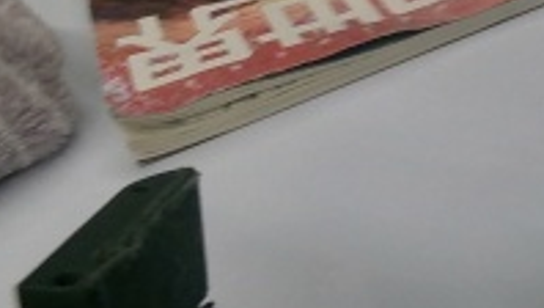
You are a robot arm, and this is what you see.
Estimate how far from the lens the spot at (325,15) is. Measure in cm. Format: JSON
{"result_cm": 20.4}

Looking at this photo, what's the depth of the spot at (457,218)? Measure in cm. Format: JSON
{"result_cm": 14.8}

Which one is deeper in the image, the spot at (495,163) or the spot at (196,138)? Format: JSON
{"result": "spot at (196,138)"}

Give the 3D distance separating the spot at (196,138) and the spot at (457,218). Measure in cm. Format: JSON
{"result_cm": 8.4}

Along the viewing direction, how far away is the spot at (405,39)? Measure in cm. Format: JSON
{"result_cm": 18.8}

